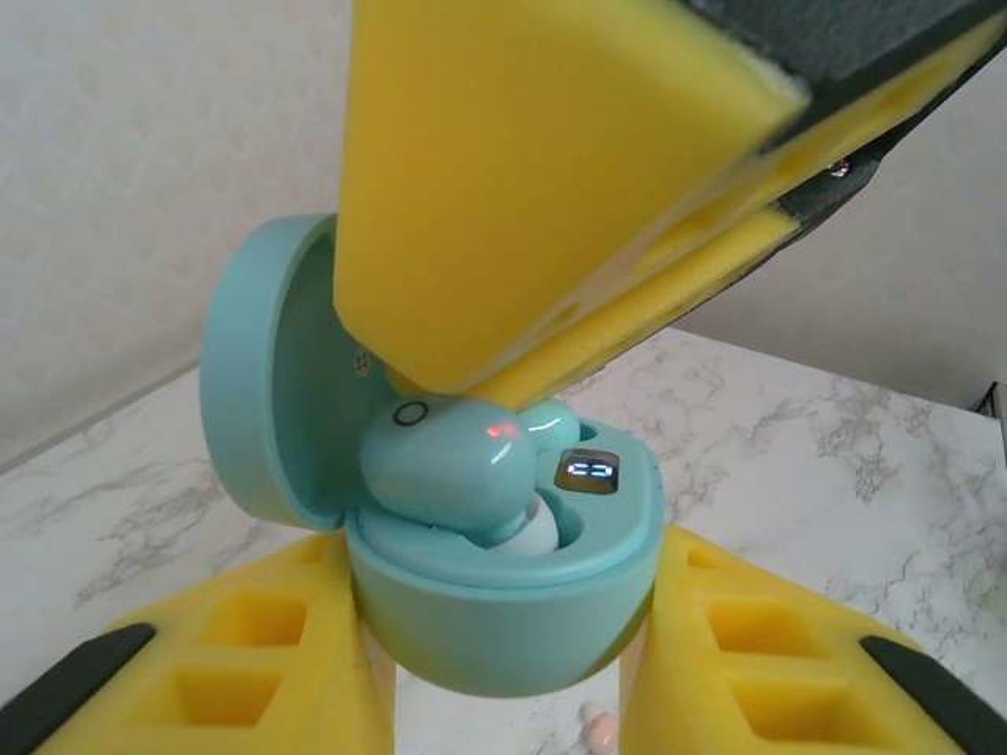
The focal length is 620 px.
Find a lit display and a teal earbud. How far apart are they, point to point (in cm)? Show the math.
Lit display: pixel (587, 469), depth ≈ 8.8 cm
Teal earbud: pixel (449, 464), depth ≈ 7.0 cm
Offset in the image plane ≈ 1.9 cm
Depth offset = 8.8 - 7.0 = 1.8 cm
Distance = sqrt(offset in the image plane^2 + depth offset^2) = sqrt(1.9^2 + 1.8^2) = 2.6 cm
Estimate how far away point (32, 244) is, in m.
0.49
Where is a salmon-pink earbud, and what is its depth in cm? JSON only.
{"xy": [598, 727], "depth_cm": 33.2}
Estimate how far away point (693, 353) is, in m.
0.67
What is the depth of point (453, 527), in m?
0.07
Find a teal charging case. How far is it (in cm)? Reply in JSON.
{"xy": [520, 622], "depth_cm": 6.7}
